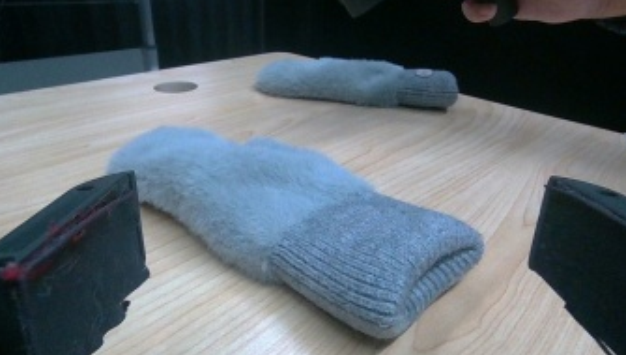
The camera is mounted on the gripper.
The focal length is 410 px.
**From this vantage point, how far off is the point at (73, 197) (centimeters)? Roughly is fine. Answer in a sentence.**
Seen from the camera, the point at (73, 197) lies at a depth of 8 centimeters.

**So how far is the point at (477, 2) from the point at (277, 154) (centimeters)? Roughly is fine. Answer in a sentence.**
distance from the point at (477, 2) to the point at (277, 154) is roughly 19 centimeters

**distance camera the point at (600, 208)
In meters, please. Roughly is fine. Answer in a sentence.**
The z-distance from the camera to the point at (600, 208) is 0.08 meters.

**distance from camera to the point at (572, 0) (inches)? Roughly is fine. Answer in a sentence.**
From the lens, the point at (572, 0) is about 11 inches away.

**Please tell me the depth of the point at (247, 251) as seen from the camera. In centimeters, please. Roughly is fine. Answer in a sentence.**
From where the picture was taken, the point at (247, 251) is about 19 centimeters away.

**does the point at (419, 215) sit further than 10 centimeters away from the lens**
Yes

